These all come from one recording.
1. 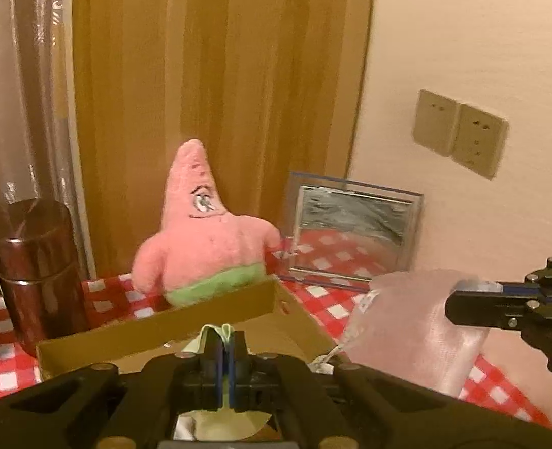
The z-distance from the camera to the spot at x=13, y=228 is 34 cm.
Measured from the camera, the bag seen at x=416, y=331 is 20 cm away.
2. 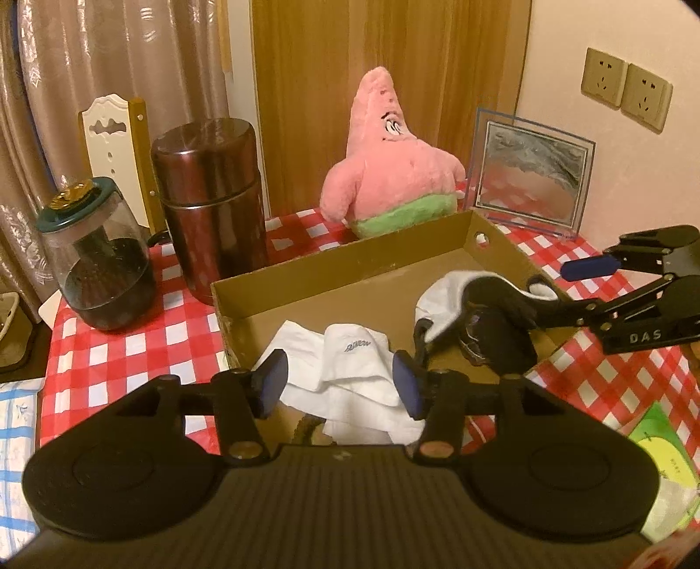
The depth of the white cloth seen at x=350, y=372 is 23 cm.
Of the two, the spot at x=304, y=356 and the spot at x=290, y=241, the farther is the spot at x=290, y=241.
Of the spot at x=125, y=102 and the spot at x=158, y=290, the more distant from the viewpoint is the spot at x=125, y=102.
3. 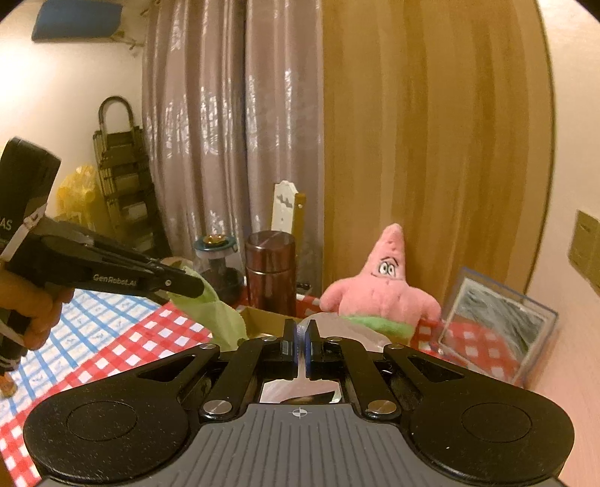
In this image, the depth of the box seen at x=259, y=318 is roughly 57 cm.
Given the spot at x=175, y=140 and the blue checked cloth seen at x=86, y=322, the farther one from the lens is the spot at x=175, y=140.
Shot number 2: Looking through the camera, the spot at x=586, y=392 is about 27 cm away.
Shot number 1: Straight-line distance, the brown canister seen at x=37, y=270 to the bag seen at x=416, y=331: 38 cm.
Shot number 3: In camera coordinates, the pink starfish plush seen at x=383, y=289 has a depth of 49 cm.
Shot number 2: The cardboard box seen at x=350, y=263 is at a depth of 36 cm.
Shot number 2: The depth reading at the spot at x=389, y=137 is 38 cm.
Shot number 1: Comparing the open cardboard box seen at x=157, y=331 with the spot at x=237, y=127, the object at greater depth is the spot at x=237, y=127.
